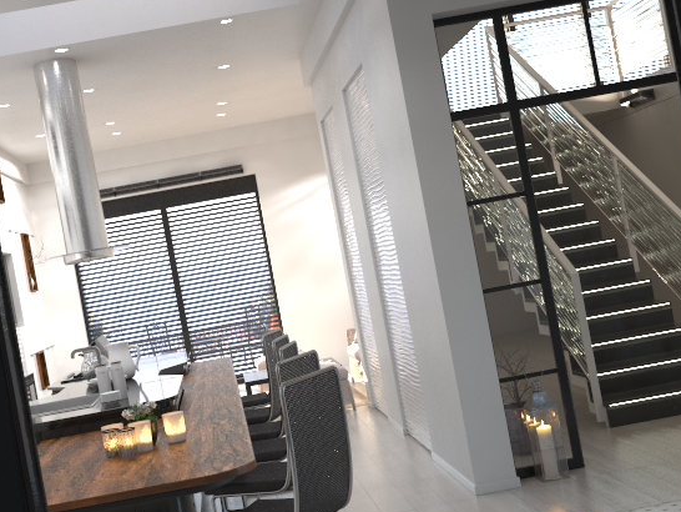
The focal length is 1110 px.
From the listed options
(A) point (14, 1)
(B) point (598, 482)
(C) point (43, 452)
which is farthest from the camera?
(A) point (14, 1)

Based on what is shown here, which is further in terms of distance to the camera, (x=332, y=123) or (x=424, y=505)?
(x=332, y=123)

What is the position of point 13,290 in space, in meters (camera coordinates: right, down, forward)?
(-3.69, 0.39, 12.21)

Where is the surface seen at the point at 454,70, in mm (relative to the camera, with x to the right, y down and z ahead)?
(657, -1076, 6520)

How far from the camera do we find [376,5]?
6618mm

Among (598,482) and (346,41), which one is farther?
(346,41)

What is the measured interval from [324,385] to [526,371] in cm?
230

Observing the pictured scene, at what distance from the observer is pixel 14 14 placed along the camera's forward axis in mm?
7988

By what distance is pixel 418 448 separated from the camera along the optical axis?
7.95m

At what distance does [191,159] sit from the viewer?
47.4 feet

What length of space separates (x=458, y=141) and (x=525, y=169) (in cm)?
42

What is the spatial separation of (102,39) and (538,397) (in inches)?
162

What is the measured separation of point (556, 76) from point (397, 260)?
1.75 meters

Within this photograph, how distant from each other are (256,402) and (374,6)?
3364 millimetres

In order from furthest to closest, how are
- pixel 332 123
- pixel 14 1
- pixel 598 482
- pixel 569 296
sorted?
pixel 332 123, pixel 569 296, pixel 14 1, pixel 598 482

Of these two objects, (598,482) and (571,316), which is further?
(571,316)

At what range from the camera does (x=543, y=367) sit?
258 inches

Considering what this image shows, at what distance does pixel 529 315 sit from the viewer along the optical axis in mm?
6546

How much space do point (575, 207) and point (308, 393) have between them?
6072 mm

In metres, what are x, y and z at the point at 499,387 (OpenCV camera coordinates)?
(0.89, 0.74, 6.32)

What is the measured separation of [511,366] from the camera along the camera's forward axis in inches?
257

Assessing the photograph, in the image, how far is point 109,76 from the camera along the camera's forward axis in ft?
31.3

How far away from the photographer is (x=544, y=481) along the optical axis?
6.33m
